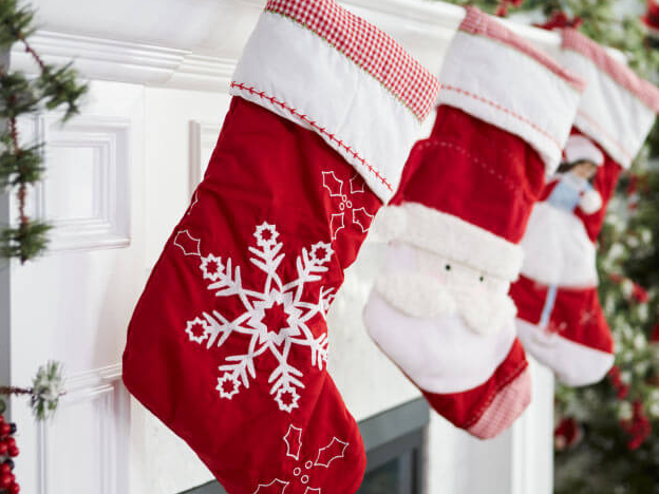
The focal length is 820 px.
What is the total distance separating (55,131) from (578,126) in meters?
1.04

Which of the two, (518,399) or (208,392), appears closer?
(208,392)

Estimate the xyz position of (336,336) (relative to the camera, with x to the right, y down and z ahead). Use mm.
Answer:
(12, 151, 1397)

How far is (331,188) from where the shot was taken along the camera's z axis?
931mm

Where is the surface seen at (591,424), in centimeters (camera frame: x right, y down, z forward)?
(94, 64, 291)

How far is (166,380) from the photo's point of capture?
2.83 ft

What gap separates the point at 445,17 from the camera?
4.02 ft

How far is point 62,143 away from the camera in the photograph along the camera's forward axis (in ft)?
2.76

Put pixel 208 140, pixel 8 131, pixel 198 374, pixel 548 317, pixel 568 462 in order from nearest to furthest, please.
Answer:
pixel 8 131 → pixel 198 374 → pixel 208 140 → pixel 548 317 → pixel 568 462

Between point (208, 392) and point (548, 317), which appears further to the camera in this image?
point (548, 317)

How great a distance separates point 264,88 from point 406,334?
466 mm

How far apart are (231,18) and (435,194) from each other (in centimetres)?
44

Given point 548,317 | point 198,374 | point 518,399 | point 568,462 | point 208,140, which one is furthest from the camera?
point 568,462

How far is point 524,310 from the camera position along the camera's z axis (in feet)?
5.10

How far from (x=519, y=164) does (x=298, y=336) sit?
0.53m

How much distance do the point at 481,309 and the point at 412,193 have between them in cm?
20

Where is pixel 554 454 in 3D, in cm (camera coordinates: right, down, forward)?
(85, 79, 309)

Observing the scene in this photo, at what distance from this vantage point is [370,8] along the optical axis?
3.55ft

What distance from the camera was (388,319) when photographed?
120 centimetres

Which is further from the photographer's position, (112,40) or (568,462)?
(568,462)

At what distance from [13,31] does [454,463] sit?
1.52 metres

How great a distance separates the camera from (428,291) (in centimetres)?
119

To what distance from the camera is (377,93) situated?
939 mm
